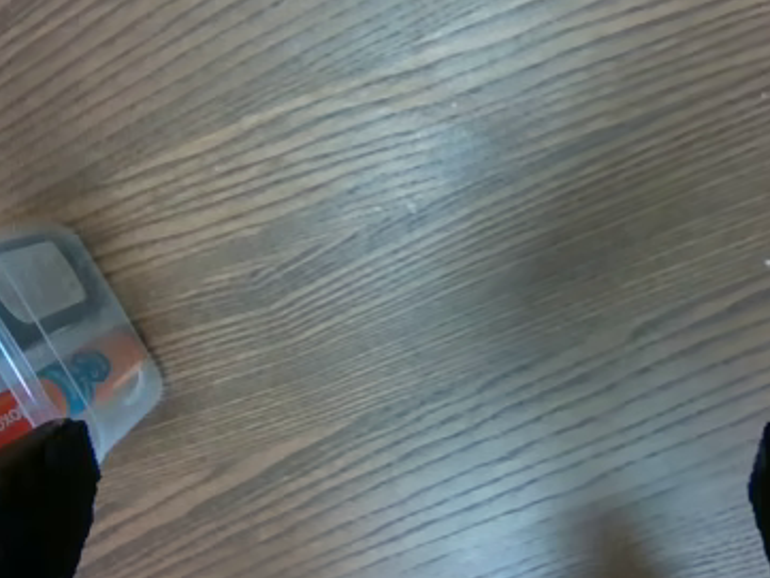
Distance from the fingertips to the container at column 28, row 291: 10.8 inches.
